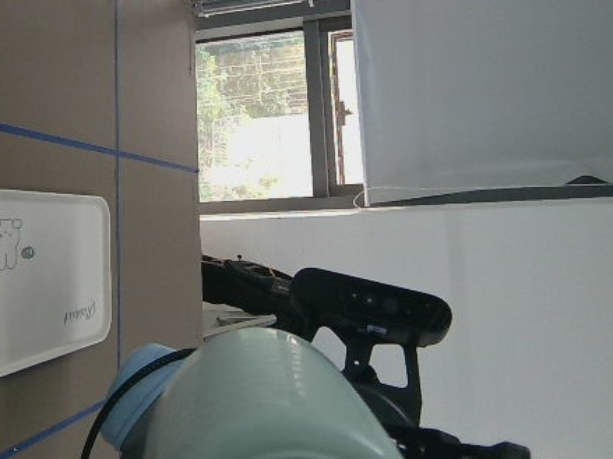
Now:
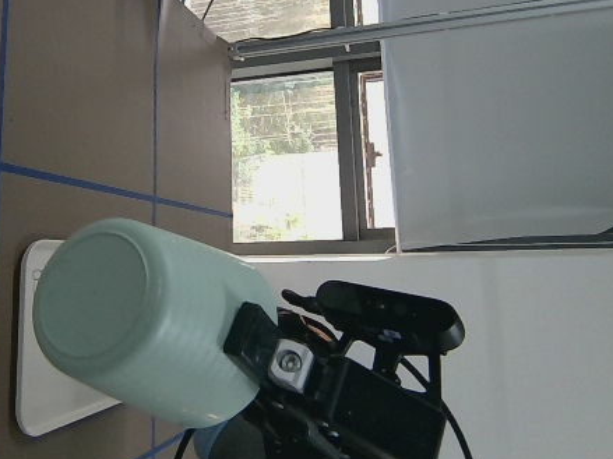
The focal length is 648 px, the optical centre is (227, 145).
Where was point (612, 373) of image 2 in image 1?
[570, 318]
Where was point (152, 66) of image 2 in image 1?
[113, 21]
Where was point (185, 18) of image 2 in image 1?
out of view
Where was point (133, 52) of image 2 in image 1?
[92, 6]
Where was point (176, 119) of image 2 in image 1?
[139, 74]
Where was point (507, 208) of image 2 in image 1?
[472, 163]
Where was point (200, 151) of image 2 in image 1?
[164, 107]
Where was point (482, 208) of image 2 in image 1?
[448, 163]
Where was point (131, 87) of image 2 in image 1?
[91, 41]
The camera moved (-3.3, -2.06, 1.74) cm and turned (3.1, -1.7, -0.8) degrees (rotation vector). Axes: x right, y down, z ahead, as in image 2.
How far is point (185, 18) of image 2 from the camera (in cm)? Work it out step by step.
Same point in image 1: out of view, so can't triangulate
Estimated depth ≈ 128.7 cm
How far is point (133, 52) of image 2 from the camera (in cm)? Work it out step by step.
Same point in image 1: (92, 6)
Lens distortion: small
Without the rotation = (92, 6) rotated by (-3.1, 1.7, 0.8) degrees = (115, 41)
Shift in x = 115 − 133 = -18 px
Pixels from centre = 115 − 227 = -112 px
Depth = (focal length × move right − pixels from centre × move ahead) / shift = (648 × (-3.3) − (-112) × 1.74) / (-18) = (-2138.4 − (-194.88)) / (-18) = -1943.52 / (-18) = 108.0 cm
